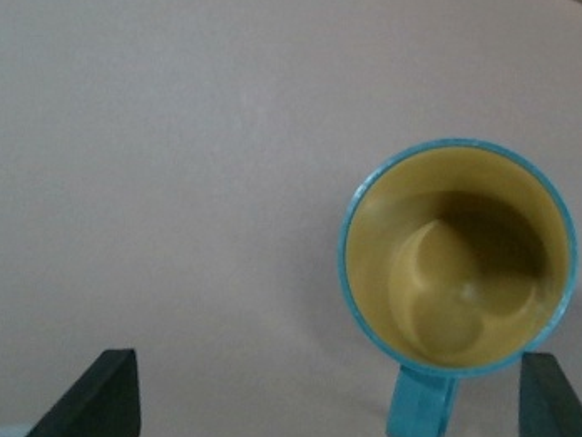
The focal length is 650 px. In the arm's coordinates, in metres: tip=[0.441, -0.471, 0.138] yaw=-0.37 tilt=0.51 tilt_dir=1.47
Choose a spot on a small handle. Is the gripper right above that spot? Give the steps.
Small handle: pixel (422, 404)
Spot straight below the gripper: (397, 402)
Error right in the picture ≈ 0.018 m
Error up in the picture ≈ -0.003 m
Picture right, in the arm's axes = (cos(yaw), sin(yaw)) = (cos(-0.37), sin(-0.37)) = (0.932, -0.362)
Picture up, in the arm's axes = (-sin(yaw), cos(yaw)) = (0.362, 0.932)
Move = error right × picture right + error up × picture up = 0.018 × (0.932, -0.362) + (-0.003) × (0.362, 0.932) = (0.016, -0.009) m
Target = tip + move = (0.441, -0.471) + (0.016, -0.009) = (0.457, -0.480) m
Distance to move = √(0.016² + (-0.009)²) = 0.018 m
Lined up (within 0.02 m)? 0.018 < 0.02, so yes
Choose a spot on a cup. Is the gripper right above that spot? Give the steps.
Cup: pixel (459, 238)
Spot straight below the gripper: (397, 402)
Error right in the picture ≈ 0.033 m
Error up in the picture ≈ 0.074 m
Picture right, in the arm's axes = (cos(yaw), sin(yaw)) = (cos(-0.37), sin(-0.37)) = (0.932, -0.362)
Picture up, in the arm's axes = (-sin(yaw), cos(yaw)) = (0.362, 0.932)
Move = error right × picture right + error up × picture up = 0.033 × (0.932, -0.362) + 0.074 × (0.362, 0.932) = (0.058, 0.057) m
Target = tip + move = (0.441, -0.471) + (0.058, 0.057) = (0.499, -0.414) m
Distance to move = √(0.058² + 0.057²) = 0.081 m
Lined up (within 0.02 m)? 0.081 ≥ 0.02, so no
